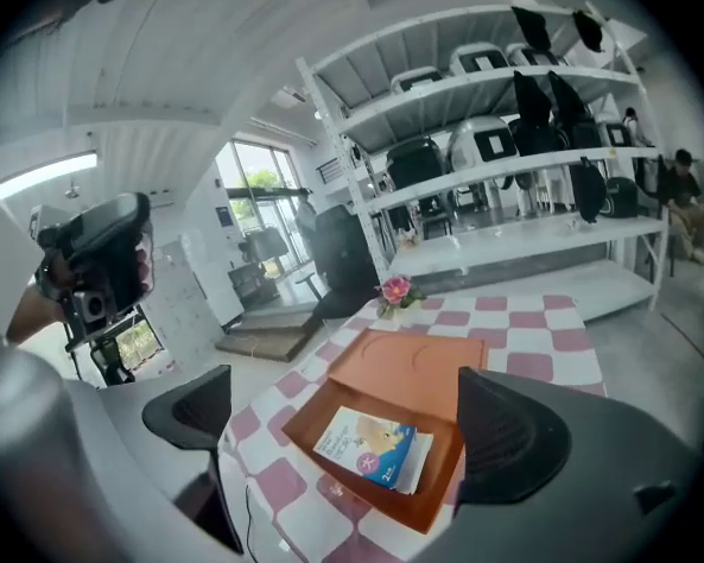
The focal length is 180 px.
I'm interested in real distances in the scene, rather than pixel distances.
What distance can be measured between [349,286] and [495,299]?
1.21 metres

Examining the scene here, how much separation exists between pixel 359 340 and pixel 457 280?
3.789ft

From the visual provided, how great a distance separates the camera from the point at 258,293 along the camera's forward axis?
3455 millimetres

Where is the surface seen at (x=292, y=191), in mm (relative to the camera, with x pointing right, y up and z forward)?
(-1911, 2924, 5319)

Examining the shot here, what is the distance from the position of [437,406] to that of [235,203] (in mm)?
4819

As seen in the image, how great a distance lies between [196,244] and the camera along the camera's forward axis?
256.3cm

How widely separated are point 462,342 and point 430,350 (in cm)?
5.5

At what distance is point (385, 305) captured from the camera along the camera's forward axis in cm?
44.8

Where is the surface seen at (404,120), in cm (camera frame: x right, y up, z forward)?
(29.6, 88.3, 77.8)

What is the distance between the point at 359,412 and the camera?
0.26 m

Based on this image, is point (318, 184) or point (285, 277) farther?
point (318, 184)

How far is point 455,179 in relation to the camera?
0.64 m

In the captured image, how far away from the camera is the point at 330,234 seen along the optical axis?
5.042 feet

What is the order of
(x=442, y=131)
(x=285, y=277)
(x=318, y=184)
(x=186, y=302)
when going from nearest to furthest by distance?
(x=442, y=131) → (x=186, y=302) → (x=285, y=277) → (x=318, y=184)

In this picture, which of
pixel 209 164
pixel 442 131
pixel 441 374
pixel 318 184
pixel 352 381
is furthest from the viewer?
pixel 318 184

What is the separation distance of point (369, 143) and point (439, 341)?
3.949 feet

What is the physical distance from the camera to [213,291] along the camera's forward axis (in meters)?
2.46

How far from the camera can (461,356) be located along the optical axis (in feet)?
0.79

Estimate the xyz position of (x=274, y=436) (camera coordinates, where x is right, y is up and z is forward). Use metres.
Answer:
(-0.143, -0.295, 0.261)

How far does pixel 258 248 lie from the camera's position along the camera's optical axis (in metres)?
3.69

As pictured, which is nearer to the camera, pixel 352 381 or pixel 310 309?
pixel 352 381

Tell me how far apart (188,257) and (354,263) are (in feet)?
8.81

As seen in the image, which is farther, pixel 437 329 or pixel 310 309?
pixel 310 309
